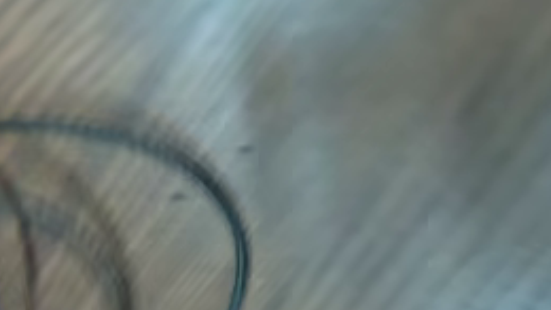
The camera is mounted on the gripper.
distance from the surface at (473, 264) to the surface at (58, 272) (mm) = 156
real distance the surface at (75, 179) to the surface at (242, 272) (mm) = 72
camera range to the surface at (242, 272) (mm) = 262
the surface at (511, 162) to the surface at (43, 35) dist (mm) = 173
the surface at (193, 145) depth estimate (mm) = 252
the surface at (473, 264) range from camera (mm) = 249
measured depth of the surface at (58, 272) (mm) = 273
